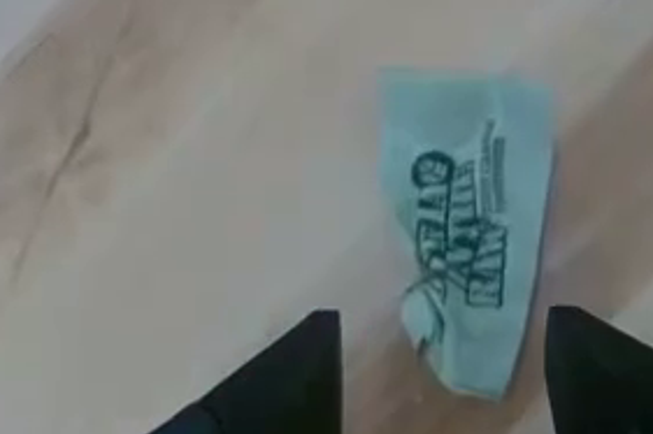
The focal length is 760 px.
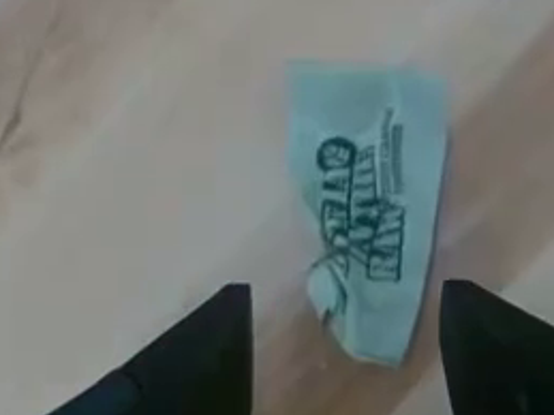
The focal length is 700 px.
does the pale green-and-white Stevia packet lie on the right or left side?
Right.
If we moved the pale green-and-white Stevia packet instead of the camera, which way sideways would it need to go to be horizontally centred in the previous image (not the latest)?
Left.
